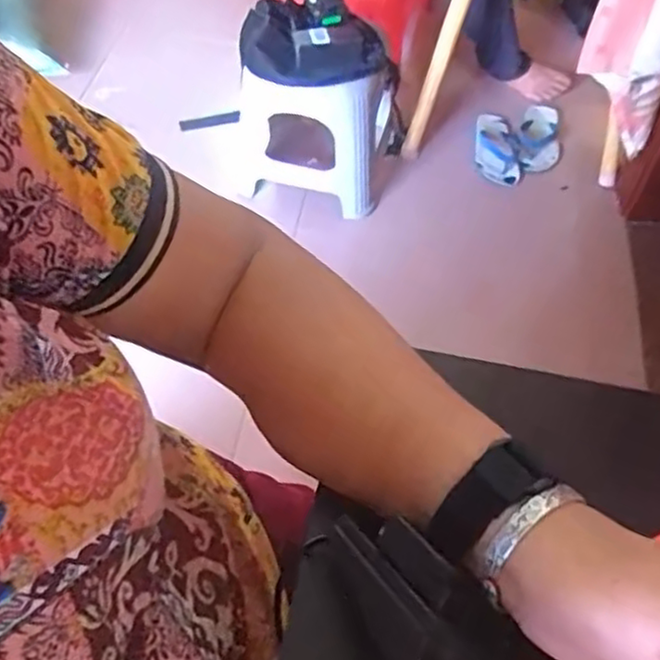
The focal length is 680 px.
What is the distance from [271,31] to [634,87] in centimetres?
70.8

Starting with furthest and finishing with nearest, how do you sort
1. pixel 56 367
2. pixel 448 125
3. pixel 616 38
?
pixel 448 125
pixel 616 38
pixel 56 367

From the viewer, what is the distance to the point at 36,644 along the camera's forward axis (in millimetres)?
231

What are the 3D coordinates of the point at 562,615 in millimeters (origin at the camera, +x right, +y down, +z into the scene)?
(81, 99, 244)

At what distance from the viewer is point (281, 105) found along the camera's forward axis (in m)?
1.378

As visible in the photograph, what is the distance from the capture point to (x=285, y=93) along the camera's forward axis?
1356 mm

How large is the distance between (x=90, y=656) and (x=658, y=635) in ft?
0.622

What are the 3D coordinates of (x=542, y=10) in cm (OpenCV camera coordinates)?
(65.7, -98.5, 204.4)

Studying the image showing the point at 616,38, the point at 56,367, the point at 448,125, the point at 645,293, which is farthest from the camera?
the point at 448,125

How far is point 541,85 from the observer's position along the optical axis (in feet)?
5.916

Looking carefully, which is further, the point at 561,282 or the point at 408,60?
the point at 408,60

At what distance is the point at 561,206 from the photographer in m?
1.662

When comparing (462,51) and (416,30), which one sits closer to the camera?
(462,51)

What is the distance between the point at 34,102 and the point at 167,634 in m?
0.231

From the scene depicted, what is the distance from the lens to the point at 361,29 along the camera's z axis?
1286mm

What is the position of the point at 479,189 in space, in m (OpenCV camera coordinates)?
(0.407, -0.385, 1.839)

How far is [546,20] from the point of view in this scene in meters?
1.953

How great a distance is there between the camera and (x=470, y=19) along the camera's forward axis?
5.695 feet

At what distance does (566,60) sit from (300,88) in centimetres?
88.1

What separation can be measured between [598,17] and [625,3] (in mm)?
50

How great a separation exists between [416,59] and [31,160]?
6.143 feet

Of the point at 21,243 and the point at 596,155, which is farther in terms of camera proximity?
the point at 596,155

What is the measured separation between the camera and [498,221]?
5.898 feet
